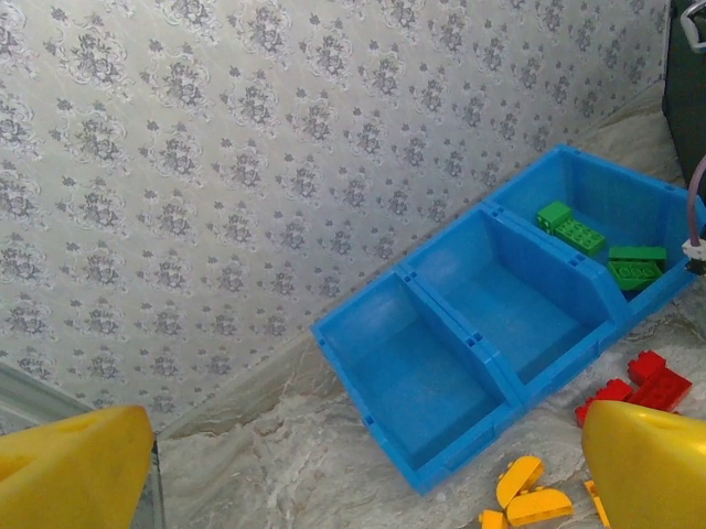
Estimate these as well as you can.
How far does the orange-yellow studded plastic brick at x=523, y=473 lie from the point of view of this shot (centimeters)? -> About 45 centimeters.
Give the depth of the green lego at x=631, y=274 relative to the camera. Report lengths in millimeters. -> About 548 millimeters.
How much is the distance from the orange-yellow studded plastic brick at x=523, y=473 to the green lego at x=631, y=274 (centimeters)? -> About 29 centimeters.
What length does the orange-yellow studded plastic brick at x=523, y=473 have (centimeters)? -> About 6 centimeters.
